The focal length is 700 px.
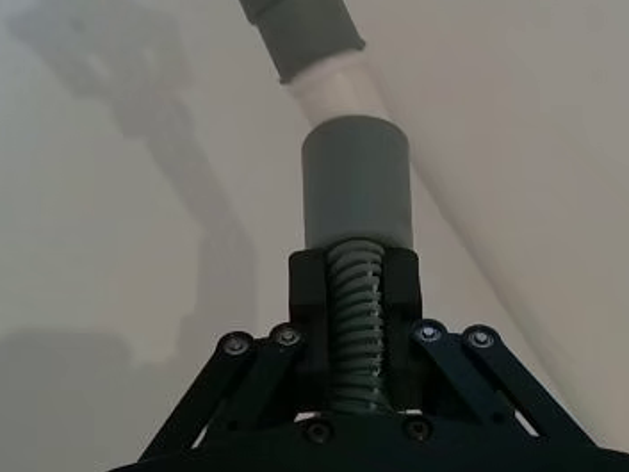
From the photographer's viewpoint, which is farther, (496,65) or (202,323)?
(496,65)

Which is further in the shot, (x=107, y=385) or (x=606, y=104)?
(x=606, y=104)

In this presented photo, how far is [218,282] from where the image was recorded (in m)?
0.297

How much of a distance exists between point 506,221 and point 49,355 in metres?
0.292

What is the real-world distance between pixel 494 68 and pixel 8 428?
1.127ft

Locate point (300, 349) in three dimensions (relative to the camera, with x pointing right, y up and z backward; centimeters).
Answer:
(-0.3, -2.3, -14.7)

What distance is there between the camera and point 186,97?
1.163 feet

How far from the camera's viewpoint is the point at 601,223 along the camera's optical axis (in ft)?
1.320

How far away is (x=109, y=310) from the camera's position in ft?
0.887

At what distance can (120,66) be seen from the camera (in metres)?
0.346

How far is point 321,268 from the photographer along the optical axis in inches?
6.30

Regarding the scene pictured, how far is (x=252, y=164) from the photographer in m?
0.348

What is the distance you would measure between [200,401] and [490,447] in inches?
2.17

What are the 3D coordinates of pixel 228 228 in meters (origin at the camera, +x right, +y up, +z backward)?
(-0.038, 0.004, -0.316)

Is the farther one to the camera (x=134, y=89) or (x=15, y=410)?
(x=134, y=89)

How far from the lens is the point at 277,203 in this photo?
1.119 ft

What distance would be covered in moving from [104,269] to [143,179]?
50 mm

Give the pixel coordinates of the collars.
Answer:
(357, 177)
